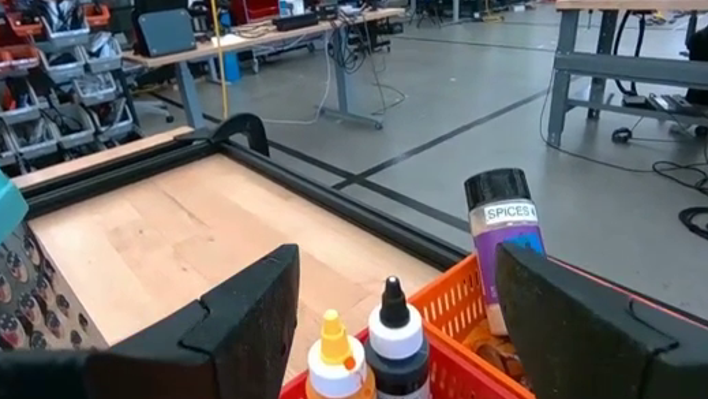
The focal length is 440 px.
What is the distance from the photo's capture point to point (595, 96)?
105.09 inches

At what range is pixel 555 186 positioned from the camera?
2172 millimetres

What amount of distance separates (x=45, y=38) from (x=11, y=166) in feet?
1.797

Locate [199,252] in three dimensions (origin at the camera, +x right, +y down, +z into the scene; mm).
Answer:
(-163, 55, 466)

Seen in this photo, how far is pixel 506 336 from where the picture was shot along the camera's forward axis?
0.288 meters

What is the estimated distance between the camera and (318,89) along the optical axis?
4.062 metres

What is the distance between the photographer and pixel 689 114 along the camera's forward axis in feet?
7.281

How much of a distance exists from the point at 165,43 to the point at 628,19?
2.716 meters

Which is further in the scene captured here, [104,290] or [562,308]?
[104,290]

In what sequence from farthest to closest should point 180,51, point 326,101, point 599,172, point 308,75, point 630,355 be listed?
point 308,75 → point 326,101 → point 599,172 → point 180,51 → point 630,355

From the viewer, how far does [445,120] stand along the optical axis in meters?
3.091

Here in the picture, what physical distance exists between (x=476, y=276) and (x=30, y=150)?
2.086 meters

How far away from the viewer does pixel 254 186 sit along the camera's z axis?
586 millimetres

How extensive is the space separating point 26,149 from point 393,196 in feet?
5.338

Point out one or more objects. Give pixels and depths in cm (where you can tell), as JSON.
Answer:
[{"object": "yellow bottle", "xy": [337, 368], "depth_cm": 20.2}, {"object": "black bottle", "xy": [394, 346], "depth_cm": 21.6}, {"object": "spice jar", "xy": [487, 248]}]

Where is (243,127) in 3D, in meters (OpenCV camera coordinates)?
(-0.182, -0.118, 0.720)

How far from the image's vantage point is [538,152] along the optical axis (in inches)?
99.38
